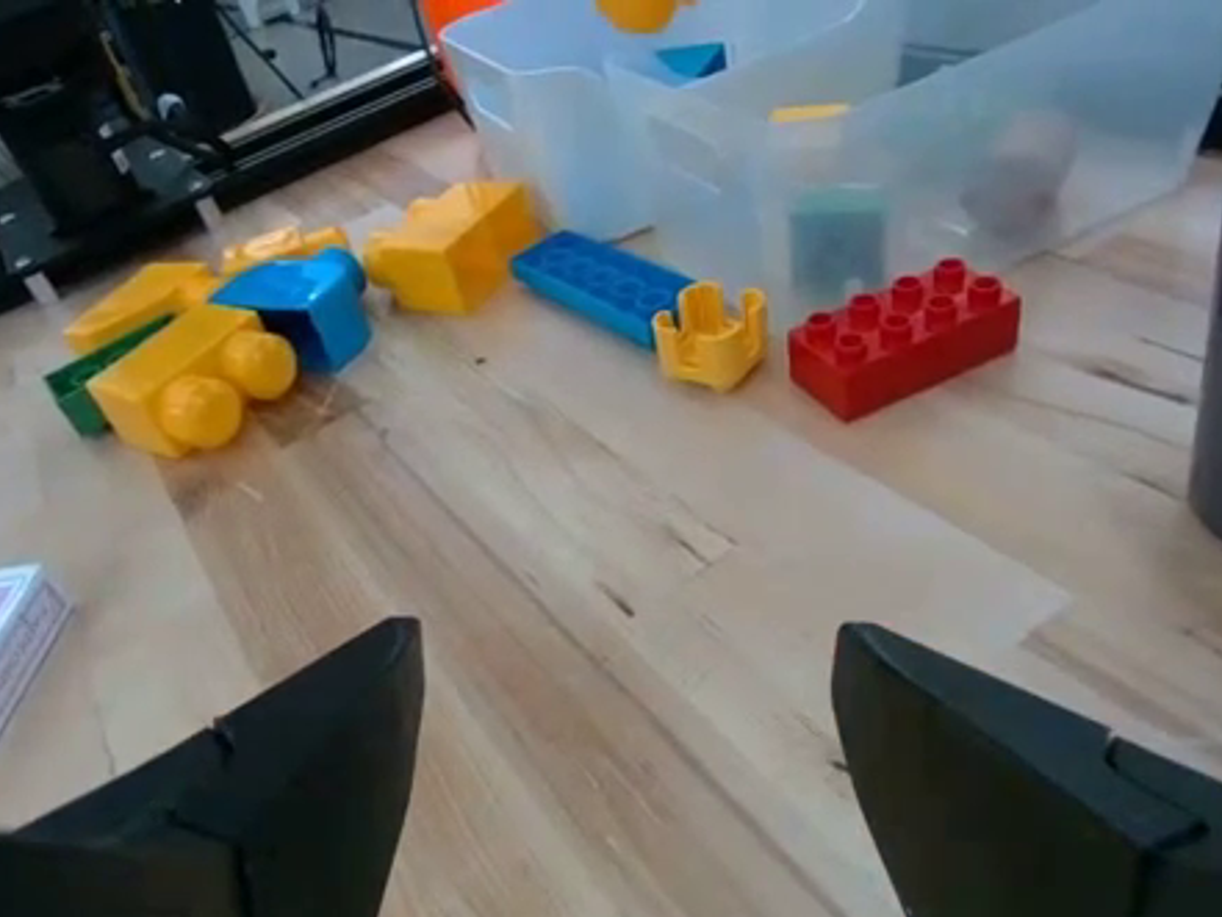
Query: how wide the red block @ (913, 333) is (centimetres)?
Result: about 3.3 cm
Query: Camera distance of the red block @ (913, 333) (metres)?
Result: about 0.274 m
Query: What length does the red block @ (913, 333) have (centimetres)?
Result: about 6.9 cm
